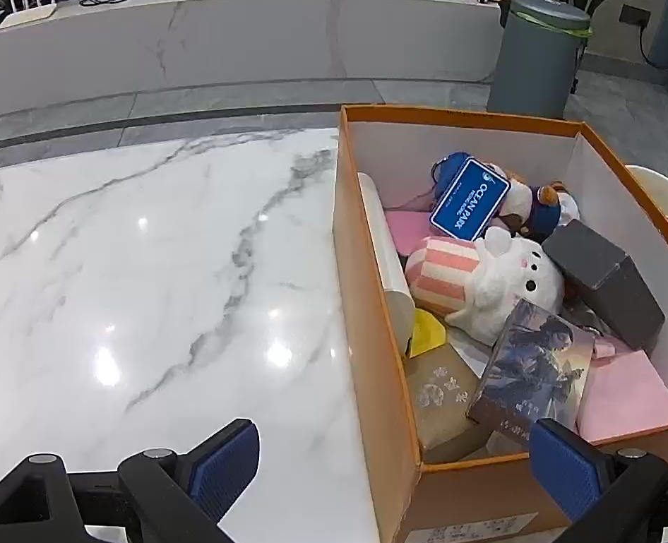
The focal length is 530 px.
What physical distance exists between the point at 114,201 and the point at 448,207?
0.947 feet

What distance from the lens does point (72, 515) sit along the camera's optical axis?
0.234ft

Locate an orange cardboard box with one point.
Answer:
(372, 339)

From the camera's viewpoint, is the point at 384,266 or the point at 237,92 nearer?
the point at 384,266

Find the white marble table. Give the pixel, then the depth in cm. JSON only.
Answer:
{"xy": [75, 282], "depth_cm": 36.5}

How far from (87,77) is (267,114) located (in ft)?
1.927

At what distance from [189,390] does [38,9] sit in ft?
5.119

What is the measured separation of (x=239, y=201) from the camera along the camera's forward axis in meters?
0.442

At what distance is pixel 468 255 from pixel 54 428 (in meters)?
0.278

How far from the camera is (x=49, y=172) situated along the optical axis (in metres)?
0.471

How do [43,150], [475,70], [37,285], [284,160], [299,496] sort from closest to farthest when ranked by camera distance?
[299,496] → [37,285] → [284,160] → [43,150] → [475,70]

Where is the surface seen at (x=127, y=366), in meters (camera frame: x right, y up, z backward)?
(-0.133, -0.058, -0.313)

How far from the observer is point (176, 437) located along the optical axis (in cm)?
27.9

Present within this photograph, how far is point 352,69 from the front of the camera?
150.9 cm

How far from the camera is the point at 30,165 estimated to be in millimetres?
482

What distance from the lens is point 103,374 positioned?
308 mm

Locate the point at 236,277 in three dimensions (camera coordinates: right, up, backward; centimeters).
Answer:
(-7.0, -0.4, -37.4)

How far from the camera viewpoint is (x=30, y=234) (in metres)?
0.404
